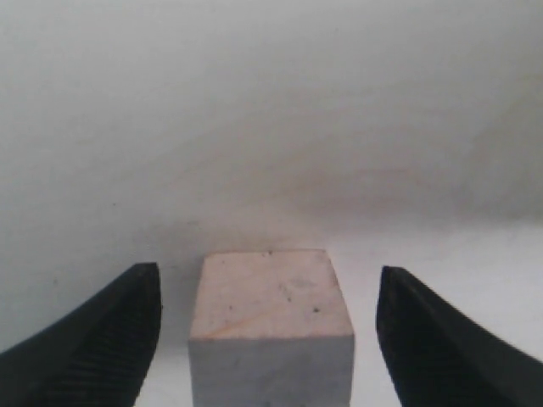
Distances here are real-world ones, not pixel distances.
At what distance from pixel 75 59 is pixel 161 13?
0.085ft

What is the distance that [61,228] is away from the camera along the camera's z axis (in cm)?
12.8

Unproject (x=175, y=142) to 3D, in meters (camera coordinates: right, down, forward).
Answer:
(-0.027, -0.012, 0.120)

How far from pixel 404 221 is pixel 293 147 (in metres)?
0.044

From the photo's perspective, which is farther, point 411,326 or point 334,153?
point 334,153

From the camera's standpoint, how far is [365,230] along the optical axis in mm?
134

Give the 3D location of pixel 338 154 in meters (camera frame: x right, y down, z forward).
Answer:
(0.020, -0.009, 0.124)

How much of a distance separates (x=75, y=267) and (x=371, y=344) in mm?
104

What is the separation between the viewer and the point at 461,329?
8.5 centimetres

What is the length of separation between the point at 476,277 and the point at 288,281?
70mm

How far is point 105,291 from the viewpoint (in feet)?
0.316

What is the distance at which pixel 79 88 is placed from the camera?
11.3 centimetres

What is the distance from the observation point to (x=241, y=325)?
10.2 centimetres

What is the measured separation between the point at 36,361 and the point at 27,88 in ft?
0.244

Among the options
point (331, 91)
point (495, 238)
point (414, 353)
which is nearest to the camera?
point (414, 353)

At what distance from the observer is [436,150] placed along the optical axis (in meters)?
0.126

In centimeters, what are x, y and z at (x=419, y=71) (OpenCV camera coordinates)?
(4.2, -3.1, 11.7)

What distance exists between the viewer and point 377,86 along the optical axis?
0.117m

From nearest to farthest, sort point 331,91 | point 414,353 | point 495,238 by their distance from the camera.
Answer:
point 414,353 < point 331,91 < point 495,238

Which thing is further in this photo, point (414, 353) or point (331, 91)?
point (331, 91)

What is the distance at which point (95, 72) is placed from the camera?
11.2 centimetres

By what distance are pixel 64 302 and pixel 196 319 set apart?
59 millimetres

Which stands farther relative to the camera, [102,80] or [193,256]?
[193,256]
